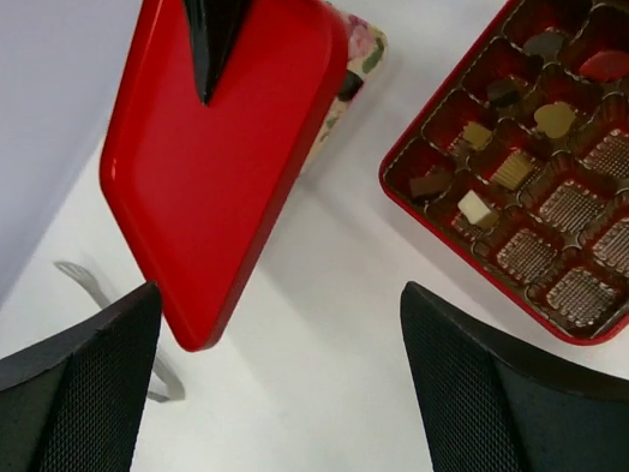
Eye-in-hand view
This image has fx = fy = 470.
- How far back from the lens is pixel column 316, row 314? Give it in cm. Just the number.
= 42.3
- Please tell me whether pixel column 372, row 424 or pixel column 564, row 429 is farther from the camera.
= pixel column 372, row 424
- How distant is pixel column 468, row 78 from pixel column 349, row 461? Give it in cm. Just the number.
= 30.9
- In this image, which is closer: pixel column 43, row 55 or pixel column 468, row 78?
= pixel column 468, row 78
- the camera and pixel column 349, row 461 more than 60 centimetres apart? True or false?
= false
